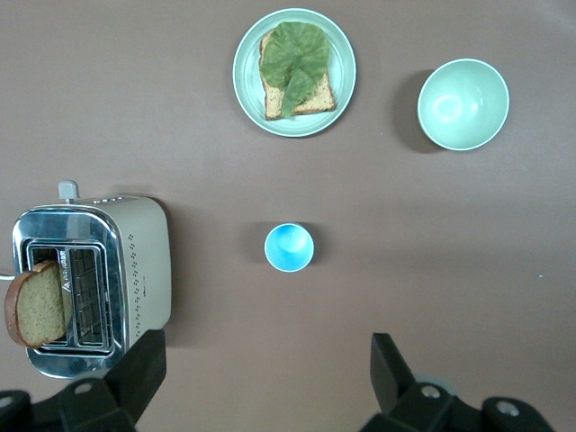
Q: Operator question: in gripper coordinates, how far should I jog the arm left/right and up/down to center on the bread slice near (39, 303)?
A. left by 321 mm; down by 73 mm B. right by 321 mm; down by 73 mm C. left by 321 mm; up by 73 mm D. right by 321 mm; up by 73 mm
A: A. left by 321 mm; down by 73 mm
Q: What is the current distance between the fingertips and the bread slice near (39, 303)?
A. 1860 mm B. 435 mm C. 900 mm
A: B. 435 mm
